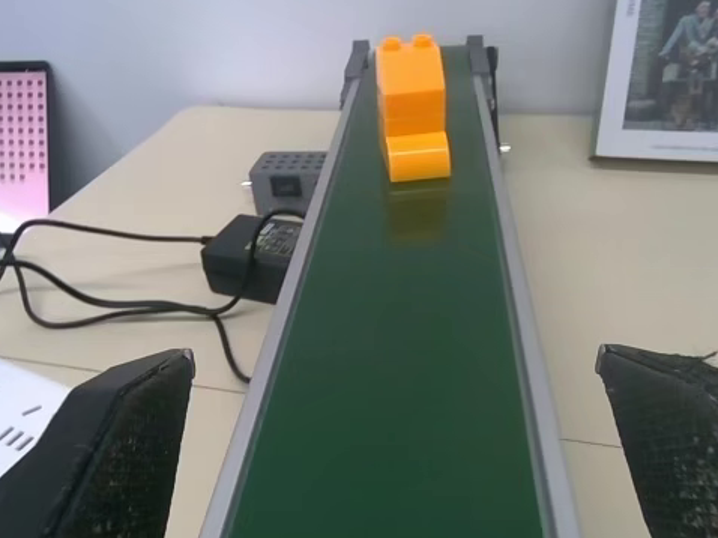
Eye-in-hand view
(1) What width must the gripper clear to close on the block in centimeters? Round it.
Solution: Edge to edge, the block spans 3 centimeters.
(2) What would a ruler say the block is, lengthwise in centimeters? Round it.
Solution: Measured end to end, the block is approximately 7 centimeters.
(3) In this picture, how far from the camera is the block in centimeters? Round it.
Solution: Judging by eye, the block is 31 centimeters from the camera.
